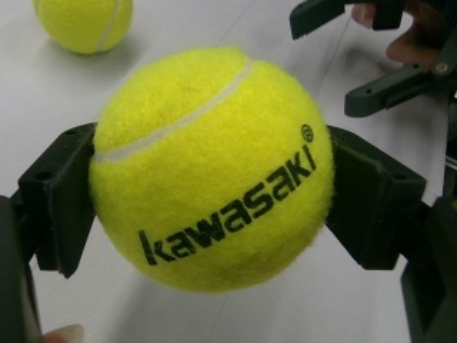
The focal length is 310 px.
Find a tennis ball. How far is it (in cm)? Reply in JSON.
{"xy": [212, 163], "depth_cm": 5.5}
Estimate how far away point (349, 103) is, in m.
0.19
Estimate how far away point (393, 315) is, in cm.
17.0
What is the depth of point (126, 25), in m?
0.22
